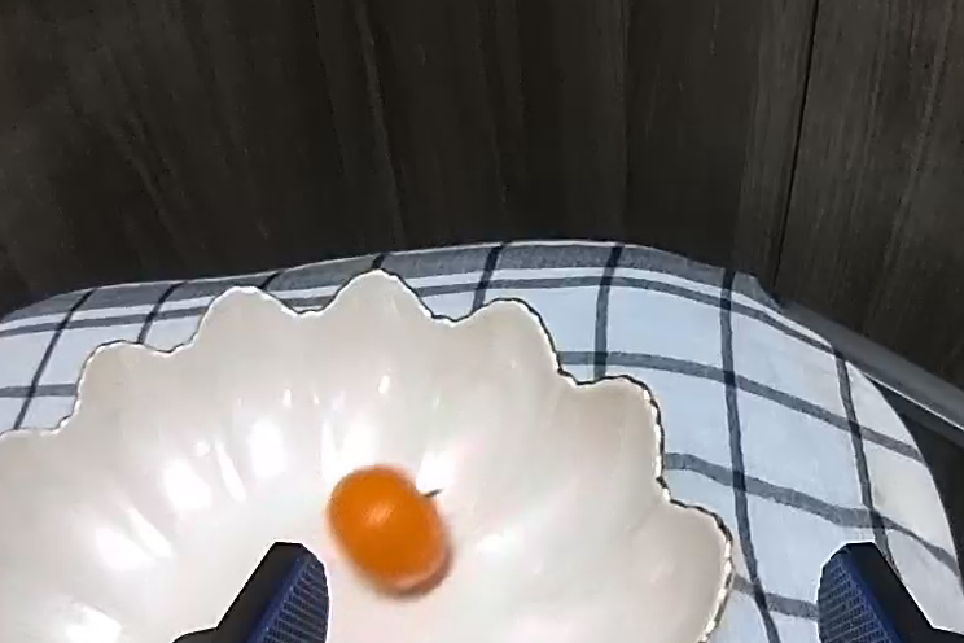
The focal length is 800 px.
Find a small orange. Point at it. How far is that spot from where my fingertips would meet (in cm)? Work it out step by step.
Where the fingertips would meet: pixel (578, 553), depth ~ 12.9 cm
Small orange: pixel (391, 529), depth ~ 26.3 cm
Ahead = object depth - fingertip depth = 26.3 - 12.9 = 13.4 cm
Right of the fingertips ~ -6.2 cm
Down from the fingertips ~ 3.1 cm
Distance = sqrt(ahead**2 + right**2 + down**2) = sqrt(13.4**2 + (-6.2)**2 + 3.1**2) = 15.1 cm
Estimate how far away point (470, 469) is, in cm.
30.5
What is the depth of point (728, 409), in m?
0.344
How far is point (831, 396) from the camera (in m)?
0.351
